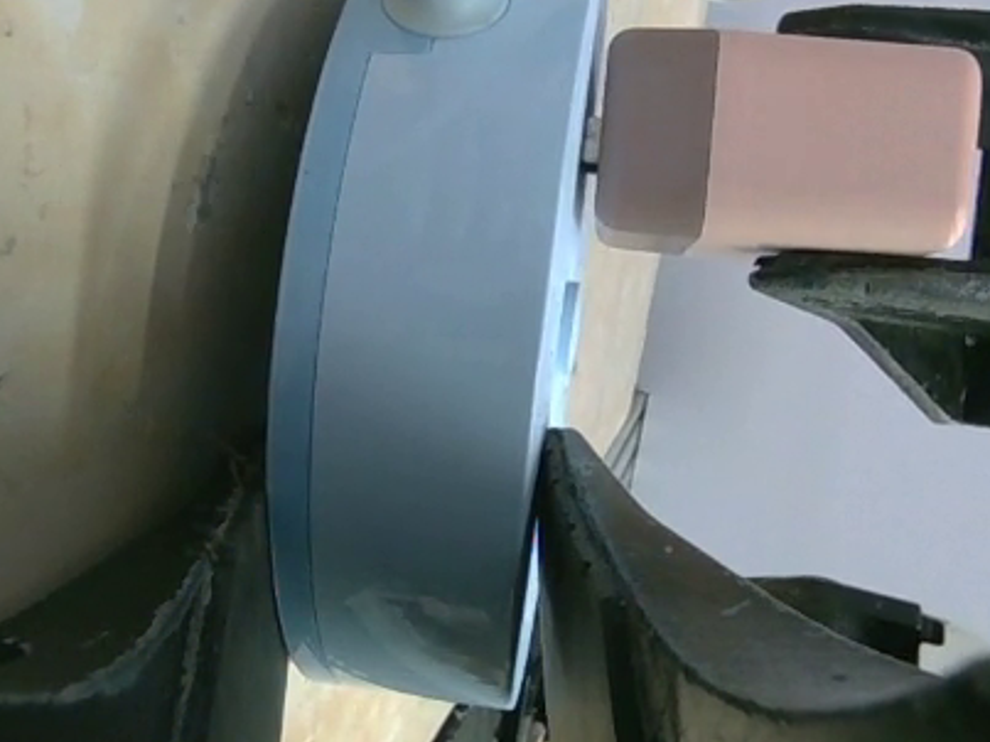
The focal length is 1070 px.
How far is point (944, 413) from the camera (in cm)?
19.1
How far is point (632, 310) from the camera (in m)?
0.59
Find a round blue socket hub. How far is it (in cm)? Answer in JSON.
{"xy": [433, 242], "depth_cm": 10.9}
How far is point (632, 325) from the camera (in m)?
0.61
